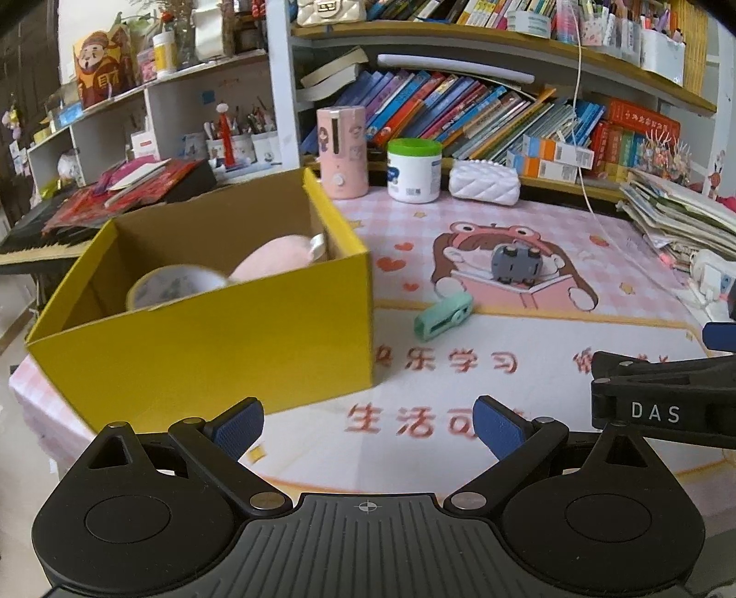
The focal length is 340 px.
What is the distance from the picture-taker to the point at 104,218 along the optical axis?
49.0 cm

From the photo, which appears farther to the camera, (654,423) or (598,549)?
(654,423)

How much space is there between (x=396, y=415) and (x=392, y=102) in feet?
2.038

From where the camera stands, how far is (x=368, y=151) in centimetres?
64.1

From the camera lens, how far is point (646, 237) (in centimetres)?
47.8

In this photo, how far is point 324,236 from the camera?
259 millimetres

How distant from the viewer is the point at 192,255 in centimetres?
35.6

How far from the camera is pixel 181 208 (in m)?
0.320

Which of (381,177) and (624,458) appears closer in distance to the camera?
(624,458)

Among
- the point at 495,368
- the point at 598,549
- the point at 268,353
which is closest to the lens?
the point at 598,549

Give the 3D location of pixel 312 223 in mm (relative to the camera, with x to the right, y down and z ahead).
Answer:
(-65, -106, 373)

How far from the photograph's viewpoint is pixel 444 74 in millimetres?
554

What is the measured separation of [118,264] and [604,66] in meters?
0.874

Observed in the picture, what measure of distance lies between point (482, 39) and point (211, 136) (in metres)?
0.717

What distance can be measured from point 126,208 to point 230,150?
9.83 inches

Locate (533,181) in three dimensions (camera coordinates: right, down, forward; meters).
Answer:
(0.322, -0.268, 0.583)

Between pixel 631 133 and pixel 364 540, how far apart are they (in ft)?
3.025

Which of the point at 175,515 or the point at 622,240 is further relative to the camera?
the point at 622,240

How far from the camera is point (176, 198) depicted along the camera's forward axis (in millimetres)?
594

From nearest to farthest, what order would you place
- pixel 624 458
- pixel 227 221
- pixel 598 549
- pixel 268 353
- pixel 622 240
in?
pixel 598 549
pixel 624 458
pixel 268 353
pixel 227 221
pixel 622 240

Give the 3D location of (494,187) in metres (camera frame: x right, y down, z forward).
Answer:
(0.211, -0.220, 0.528)

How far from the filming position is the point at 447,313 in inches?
11.92

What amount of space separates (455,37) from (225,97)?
687 millimetres
